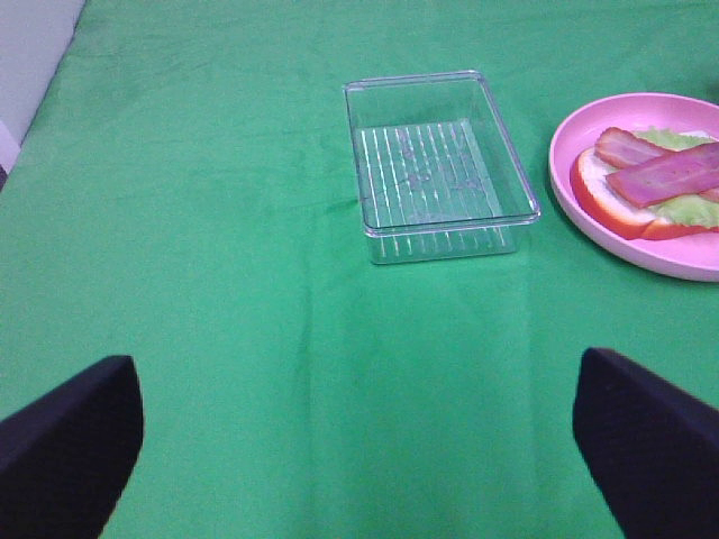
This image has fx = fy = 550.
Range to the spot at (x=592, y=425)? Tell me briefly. Its depth is about 114 millimeters.
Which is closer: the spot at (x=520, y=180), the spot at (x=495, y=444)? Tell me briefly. The spot at (x=495, y=444), I think.
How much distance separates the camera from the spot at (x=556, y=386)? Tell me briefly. It's 379 millimeters away.
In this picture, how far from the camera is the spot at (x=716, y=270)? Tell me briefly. Its depth is about 401 millimeters.
